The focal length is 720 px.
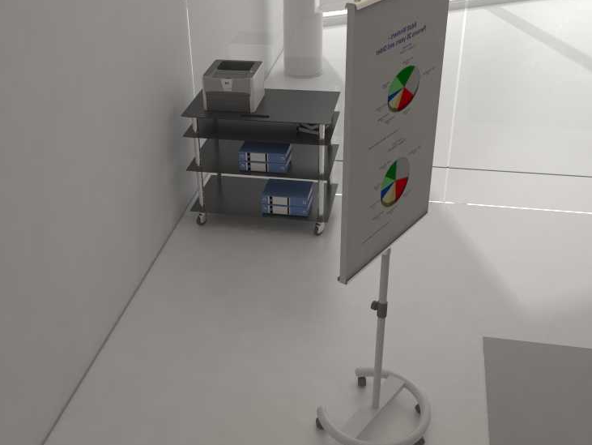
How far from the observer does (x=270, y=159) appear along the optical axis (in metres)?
4.80

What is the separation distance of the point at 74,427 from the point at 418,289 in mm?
2175

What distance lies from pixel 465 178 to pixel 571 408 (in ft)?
6.76

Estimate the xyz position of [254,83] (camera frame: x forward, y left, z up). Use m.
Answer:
(4.66, 0.27, 0.90)

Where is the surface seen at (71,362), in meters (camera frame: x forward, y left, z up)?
(3.66, 1.16, -0.73)

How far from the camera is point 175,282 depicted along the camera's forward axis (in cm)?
455

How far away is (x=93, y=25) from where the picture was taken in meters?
3.60

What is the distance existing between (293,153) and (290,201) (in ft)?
1.27

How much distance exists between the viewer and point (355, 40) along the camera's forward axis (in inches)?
90.6

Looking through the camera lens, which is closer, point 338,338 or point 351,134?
point 351,134

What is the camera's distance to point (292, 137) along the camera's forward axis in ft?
15.5

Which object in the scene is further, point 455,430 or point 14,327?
point 455,430

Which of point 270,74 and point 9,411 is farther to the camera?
point 270,74

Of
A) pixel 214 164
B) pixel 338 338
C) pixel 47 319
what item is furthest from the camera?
pixel 214 164

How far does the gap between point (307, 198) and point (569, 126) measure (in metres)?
1.82

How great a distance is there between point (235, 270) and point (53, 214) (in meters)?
1.56

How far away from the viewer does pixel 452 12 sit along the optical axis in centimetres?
469

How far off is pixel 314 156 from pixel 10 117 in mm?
2505

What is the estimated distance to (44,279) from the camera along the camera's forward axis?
10.8ft

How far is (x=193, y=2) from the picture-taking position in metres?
4.94

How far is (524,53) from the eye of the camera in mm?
4749

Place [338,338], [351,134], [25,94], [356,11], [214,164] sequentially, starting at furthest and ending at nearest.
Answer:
1. [214,164]
2. [338,338]
3. [25,94]
4. [351,134]
5. [356,11]

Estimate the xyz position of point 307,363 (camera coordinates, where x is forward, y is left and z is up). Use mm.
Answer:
(3902, -60, -765)
